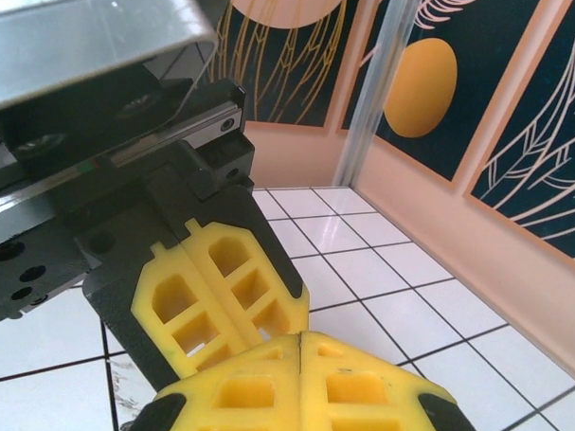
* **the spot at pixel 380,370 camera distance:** 70 millimeters
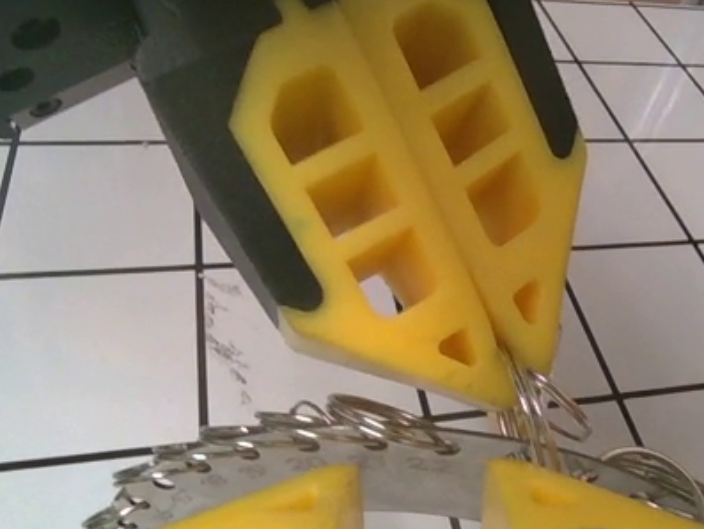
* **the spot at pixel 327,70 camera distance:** 89 millimeters
